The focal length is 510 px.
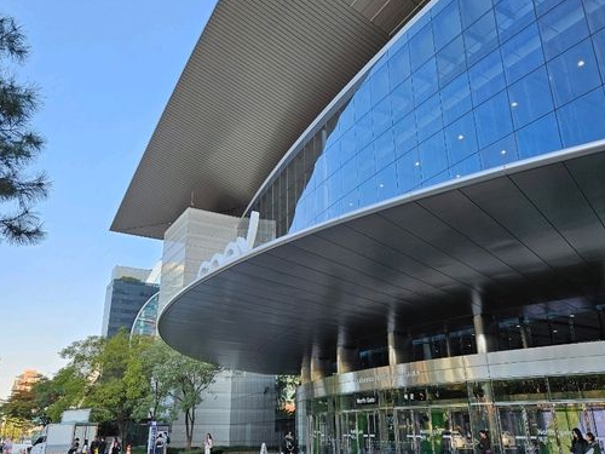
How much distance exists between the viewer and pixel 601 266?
15.2 m

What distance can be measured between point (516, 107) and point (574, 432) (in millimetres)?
8695

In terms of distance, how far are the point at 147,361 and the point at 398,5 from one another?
106 ft

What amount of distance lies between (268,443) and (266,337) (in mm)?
27517

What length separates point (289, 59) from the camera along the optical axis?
30199 millimetres

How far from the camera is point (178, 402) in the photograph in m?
40.8

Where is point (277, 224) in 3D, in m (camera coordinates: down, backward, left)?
(-0.12, -28.42, 1.39)

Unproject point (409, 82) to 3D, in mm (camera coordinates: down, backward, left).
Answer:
(-4844, -17493, -3603)

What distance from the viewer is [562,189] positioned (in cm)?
1044

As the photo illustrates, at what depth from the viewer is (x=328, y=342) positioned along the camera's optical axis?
2679 cm

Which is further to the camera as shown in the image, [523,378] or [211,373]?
[211,373]

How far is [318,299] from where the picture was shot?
18608mm

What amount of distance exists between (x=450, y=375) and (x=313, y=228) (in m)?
8.83

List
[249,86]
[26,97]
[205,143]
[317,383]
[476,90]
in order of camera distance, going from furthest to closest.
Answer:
[205,143], [249,86], [317,383], [476,90], [26,97]

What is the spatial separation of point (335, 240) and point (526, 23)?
7.64m

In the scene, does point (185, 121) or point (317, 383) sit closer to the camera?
point (317, 383)

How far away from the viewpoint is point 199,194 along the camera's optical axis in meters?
48.4

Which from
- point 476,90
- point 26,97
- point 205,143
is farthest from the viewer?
point 205,143

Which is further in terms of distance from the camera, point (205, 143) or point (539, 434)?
point (205, 143)

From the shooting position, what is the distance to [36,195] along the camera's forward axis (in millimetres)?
6771

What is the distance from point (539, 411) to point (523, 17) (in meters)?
11.3

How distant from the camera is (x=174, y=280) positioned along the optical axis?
5056 centimetres

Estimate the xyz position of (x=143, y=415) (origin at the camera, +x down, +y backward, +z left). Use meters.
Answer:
(15.29, -40.73, 12.90)
